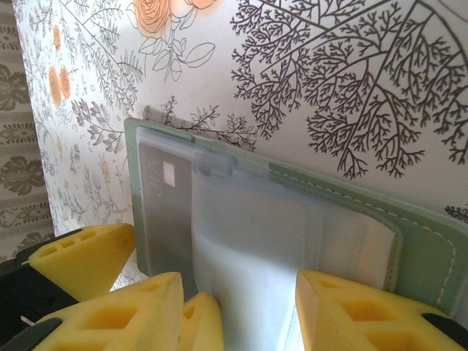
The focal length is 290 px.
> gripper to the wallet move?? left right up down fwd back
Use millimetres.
left 1 millimeter, up 11 millimeters and forward 22 millimeters
